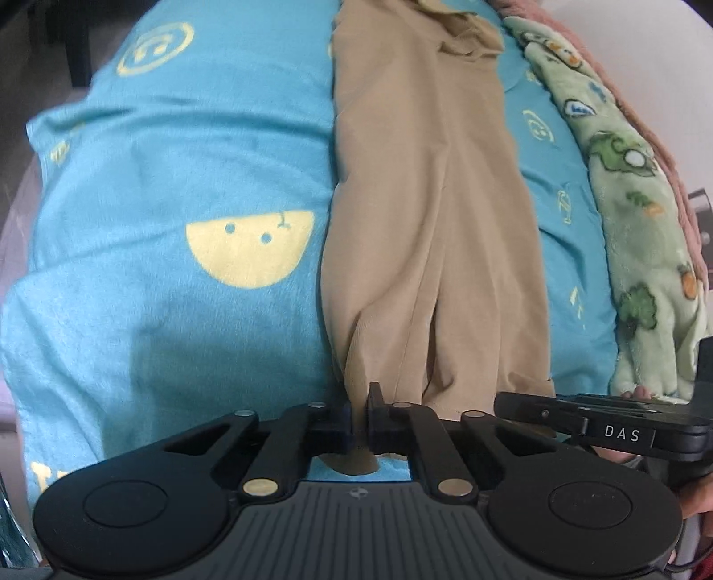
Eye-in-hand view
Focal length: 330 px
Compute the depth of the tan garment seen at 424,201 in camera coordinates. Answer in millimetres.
Close to 196 mm.
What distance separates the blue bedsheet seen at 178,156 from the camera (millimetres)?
I'd say 154 mm.
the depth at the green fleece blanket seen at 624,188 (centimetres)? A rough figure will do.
Approximately 43 cm.
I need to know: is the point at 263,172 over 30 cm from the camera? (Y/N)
N
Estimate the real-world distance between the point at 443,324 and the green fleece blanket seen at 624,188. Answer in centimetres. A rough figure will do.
Roughly 54 cm in a straight line.
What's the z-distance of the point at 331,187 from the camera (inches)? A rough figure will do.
7 in, roughly.
